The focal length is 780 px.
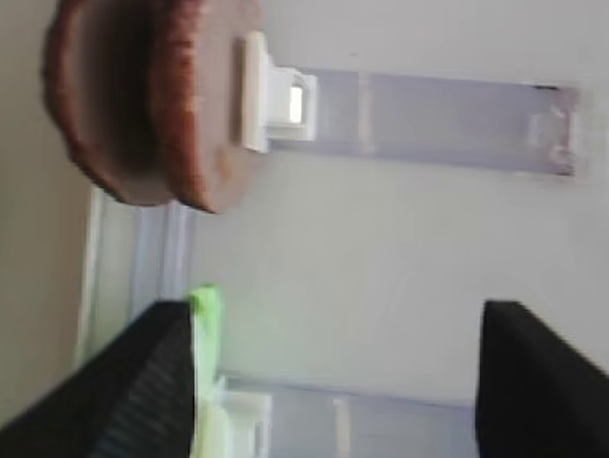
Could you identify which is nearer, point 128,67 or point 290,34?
point 128,67

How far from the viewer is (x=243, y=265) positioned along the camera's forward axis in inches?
12.52

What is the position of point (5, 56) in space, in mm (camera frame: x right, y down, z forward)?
(-125, -73, 332)

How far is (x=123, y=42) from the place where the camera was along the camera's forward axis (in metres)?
0.25

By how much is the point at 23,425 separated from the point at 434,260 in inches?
9.24

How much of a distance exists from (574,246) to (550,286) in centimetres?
1.8

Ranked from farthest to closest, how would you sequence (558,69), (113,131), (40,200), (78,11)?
1. (40,200)
2. (558,69)
3. (113,131)
4. (78,11)

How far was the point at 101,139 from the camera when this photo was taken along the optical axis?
0.25 m

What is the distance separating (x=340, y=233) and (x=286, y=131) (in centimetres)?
4.6

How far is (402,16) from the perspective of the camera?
30.5 centimetres

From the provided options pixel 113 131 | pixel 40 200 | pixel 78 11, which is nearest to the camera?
pixel 78 11

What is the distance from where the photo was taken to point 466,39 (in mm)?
302

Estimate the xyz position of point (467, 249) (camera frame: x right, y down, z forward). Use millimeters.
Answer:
(64, 8, 303)

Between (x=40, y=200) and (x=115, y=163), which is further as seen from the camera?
(x=40, y=200)

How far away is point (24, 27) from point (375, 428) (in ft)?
0.72

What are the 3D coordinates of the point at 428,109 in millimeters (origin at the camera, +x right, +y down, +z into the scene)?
(49, -47, 304)

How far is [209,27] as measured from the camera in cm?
23.2

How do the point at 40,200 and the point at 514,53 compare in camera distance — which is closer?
the point at 514,53

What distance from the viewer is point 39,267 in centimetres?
33.0

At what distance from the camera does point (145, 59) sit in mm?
262

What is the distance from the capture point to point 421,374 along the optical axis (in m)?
0.31

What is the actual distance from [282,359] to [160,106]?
129 millimetres

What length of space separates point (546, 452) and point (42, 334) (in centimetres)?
27.5
